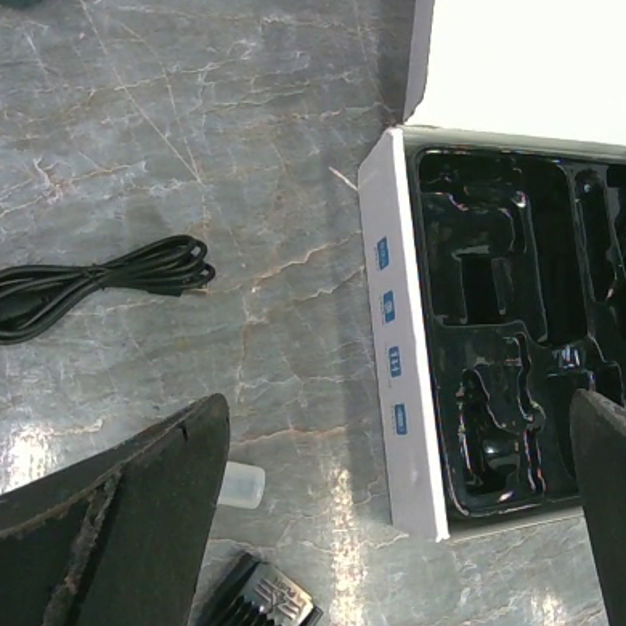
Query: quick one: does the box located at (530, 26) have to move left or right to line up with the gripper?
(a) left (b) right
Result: (a)
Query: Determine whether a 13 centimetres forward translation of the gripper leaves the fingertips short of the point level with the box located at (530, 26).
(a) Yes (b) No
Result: (a)
